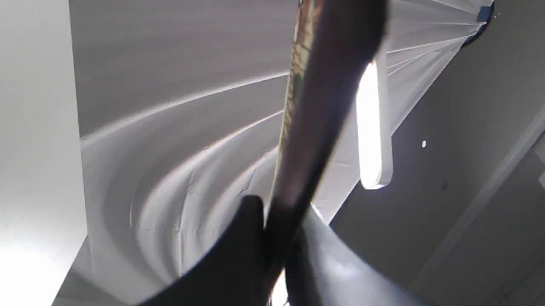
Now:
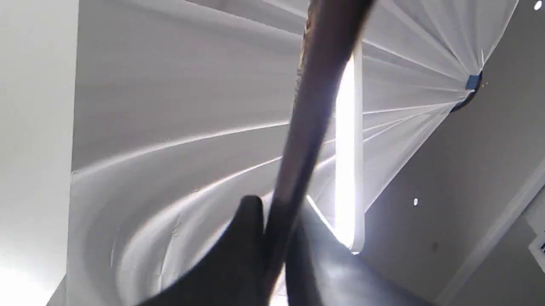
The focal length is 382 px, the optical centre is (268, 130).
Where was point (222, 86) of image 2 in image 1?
[222, 39]
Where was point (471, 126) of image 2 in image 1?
[480, 63]
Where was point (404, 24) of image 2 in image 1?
out of view
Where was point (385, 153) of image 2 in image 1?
[394, 95]
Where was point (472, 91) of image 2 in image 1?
[484, 23]
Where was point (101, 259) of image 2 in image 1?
[120, 220]
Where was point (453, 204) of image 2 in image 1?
[462, 143]
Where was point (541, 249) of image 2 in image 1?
out of view
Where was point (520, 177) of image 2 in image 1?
[529, 112]
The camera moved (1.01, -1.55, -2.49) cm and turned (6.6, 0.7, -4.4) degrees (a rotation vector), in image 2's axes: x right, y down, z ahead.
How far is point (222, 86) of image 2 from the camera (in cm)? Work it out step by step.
Same point in image 1: (222, 39)
Lens distortion: small
With the camera's turn undone = (222, 39) rotated by (-6.6, -0.7, 4.4) degrees = (224, 81)
Parallax in y = 81 - 86 = -5 px, too small to triangulate
Depth ≈ 142.0 cm
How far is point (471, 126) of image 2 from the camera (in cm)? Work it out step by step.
Same point in image 1: (480, 63)
Lens distortion: small
With the camera's turn undone = (480, 63) rotated by (-6.6, -0.7, 4.4) degrees = (474, 124)
Parallax in x = 474 - 471 = 3 px, too small to triangulate
Depth ≈ 320.7 cm
